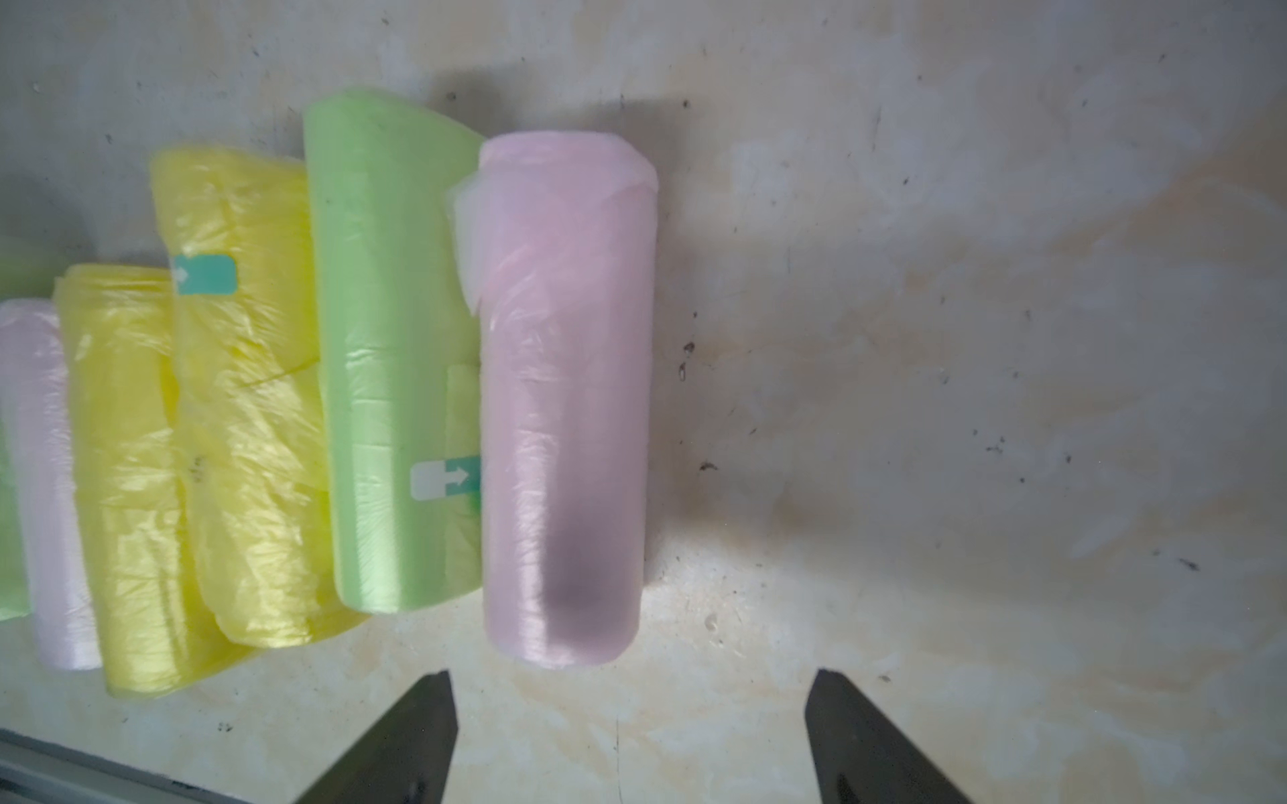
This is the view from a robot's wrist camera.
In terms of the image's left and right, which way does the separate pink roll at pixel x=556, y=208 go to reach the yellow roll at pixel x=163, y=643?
Left
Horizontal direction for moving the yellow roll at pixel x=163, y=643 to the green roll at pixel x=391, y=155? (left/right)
Right
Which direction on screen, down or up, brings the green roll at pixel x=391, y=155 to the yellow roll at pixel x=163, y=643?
Down
